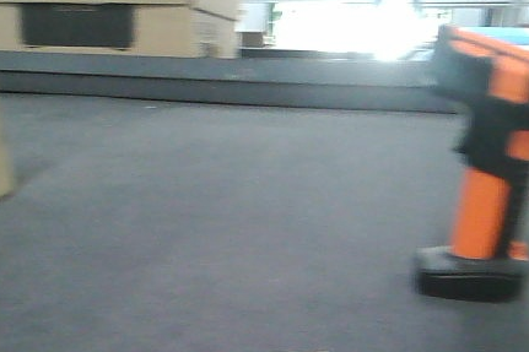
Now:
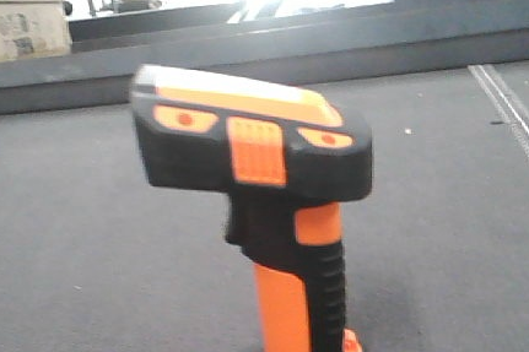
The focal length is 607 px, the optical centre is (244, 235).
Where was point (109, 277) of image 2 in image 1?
[301, 208]
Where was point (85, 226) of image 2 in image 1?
[273, 177]
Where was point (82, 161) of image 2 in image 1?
[260, 138]
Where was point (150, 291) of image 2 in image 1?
[336, 219]
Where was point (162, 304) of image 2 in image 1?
[347, 227]
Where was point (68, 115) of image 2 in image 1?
[239, 108]
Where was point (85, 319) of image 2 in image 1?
[288, 228]
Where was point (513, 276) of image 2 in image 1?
out of view
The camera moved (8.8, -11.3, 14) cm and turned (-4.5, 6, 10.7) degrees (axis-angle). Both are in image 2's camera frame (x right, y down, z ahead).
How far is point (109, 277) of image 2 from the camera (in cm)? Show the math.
Same point in image 1: (301, 208)
Lens distortion: small
Corrected for the turn = (301, 208) rotated by (4.5, -6, -10.7) degrees = (227, 156)
Parallax in y = 156 - 277 = -121 px
Pixels from centre = 156 - 235 = -79 px
Depth = (focal length · move down - pixels from centre · move ahead) / parallax = (607 · (-11.3) - (-79) · 14) / (-121) = (-6859.1 - (-1106)) / (-121) = -5753.1 / (-121) = 47.5 cm
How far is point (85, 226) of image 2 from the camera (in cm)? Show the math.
Same point in image 1: (273, 177)
Lens distortion: small
Corrected for the turn = (273, 177) rotated by (4.5, -6, -10.7) degrees = (194, 130)
Parallax in x = 194 - 85 = 109 px
Pixels from centre = 194 - 244 = -50 px
Depth = (focal length · move right - pixels from centre · move ahead) / parallax = (607 · 8.8 - (-50) · 14) / 109 = (5341.6 - (-700)) / 109 = 6041.6 / 109 = 55.4 cm
